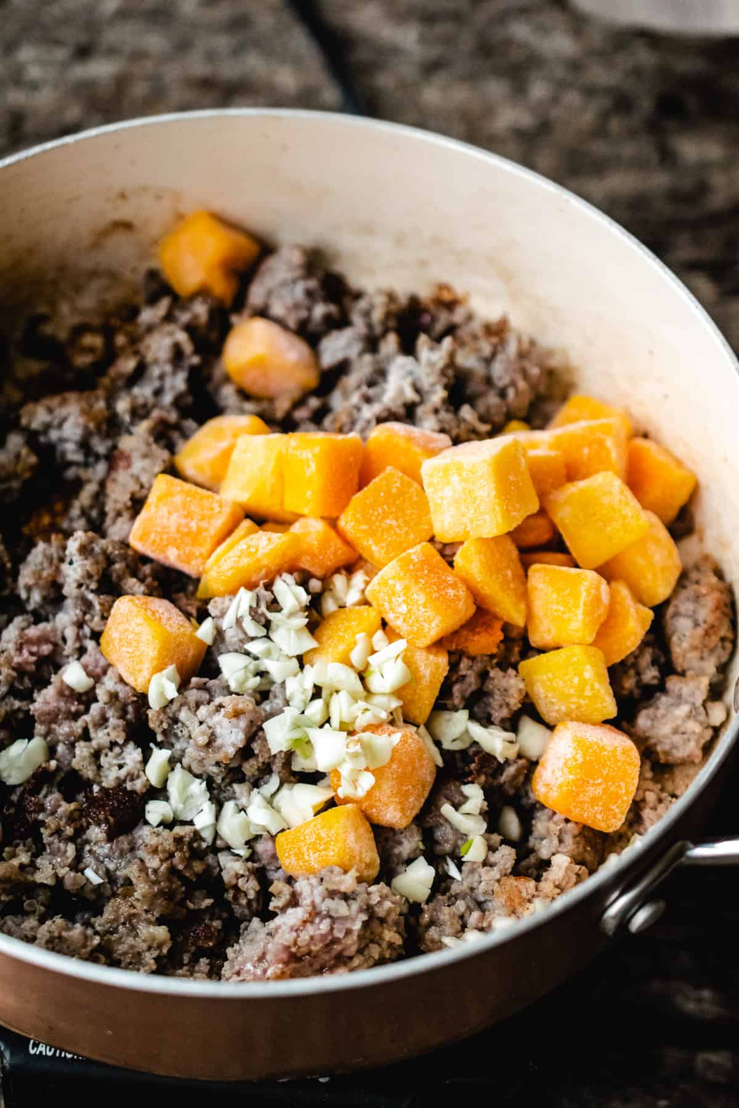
Operator: How far is point column 731, row 458 from me, looking through this camera?
Robot: 13.2 inches
Operator: Tell me the distance from the viewpoint to the diced butternut squash located at column 479, row 489.
Robot: 12.6 inches
Operator: distance from camera to point column 500, row 740?
Robot: 12.7 inches
Operator: Report the depth value at point column 593, row 787.
Robot: 12.2 inches
Operator: How far back from the lens is point column 141, row 622?
Robot: 12.7 inches
